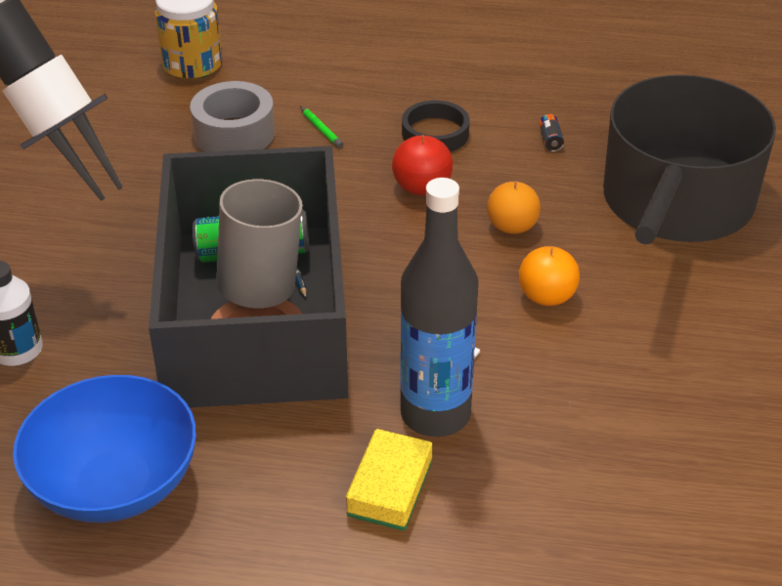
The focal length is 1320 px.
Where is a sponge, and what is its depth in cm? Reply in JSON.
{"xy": [389, 480], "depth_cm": 130.4}
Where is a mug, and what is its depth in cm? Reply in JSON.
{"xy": [258, 250], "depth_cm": 141.8}
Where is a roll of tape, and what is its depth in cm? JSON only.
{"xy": [438, 112], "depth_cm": 181.7}
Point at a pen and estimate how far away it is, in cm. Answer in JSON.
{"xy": [323, 128], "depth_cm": 178.9}
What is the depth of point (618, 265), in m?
1.593
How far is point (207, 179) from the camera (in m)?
1.578
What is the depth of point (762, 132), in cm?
165.0
